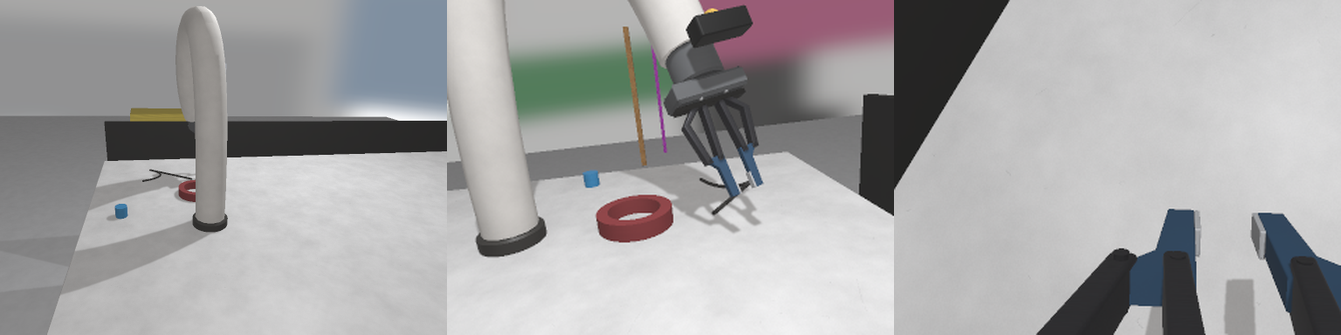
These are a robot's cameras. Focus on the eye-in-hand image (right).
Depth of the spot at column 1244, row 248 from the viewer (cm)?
21.9
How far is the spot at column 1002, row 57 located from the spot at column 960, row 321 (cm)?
14.8
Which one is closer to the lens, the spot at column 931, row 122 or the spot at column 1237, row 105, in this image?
spot at column 1237, row 105
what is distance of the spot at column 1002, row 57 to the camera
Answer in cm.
28.3
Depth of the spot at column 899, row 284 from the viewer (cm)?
26.4
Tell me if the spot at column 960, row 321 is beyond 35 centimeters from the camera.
No
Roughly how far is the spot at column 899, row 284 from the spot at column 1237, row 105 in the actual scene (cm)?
20.3
